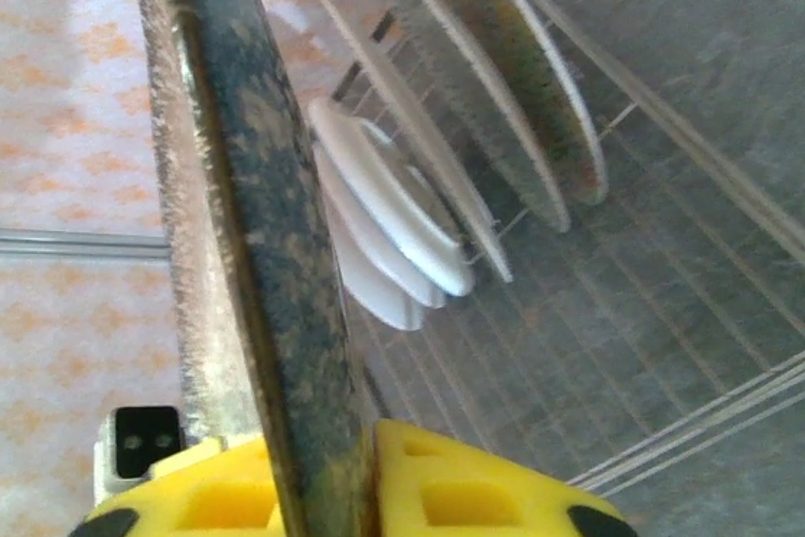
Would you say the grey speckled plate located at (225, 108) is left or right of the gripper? left
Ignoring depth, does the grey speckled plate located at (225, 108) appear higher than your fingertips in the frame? yes
